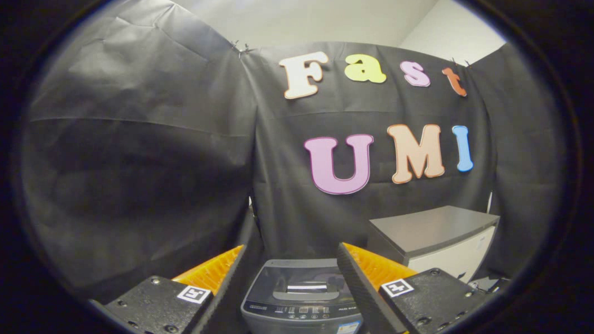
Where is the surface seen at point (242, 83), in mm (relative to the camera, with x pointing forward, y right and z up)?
(780, -261, 469)

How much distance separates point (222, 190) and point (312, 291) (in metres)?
0.486

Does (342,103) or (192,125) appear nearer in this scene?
(192,125)

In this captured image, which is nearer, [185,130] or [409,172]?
[185,130]

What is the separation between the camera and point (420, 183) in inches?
28.86

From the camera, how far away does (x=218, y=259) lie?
0.347 feet

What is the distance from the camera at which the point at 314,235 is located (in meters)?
0.743

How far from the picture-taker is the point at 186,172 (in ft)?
1.430

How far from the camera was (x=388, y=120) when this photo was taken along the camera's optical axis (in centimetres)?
77.0

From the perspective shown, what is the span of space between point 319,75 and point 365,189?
25.83 inches

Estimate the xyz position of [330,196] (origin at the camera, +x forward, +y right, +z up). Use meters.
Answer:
(0.748, 0.141, -0.143)

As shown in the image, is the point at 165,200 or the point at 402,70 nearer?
the point at 165,200

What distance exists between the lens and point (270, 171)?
2.515 ft

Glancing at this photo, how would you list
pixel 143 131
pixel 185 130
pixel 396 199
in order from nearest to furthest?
pixel 143 131
pixel 185 130
pixel 396 199

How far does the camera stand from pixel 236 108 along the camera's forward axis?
709 mm

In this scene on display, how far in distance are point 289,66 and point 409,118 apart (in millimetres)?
674

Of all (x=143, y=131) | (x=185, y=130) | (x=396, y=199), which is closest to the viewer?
(x=143, y=131)

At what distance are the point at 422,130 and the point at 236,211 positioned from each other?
3.162 ft

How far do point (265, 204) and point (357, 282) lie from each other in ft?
2.296

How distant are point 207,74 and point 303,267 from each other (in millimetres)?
909

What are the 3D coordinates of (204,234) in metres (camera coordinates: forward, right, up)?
(0.458, -0.274, -0.226)

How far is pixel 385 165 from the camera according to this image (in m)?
0.750

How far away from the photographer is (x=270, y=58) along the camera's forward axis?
2.686 ft
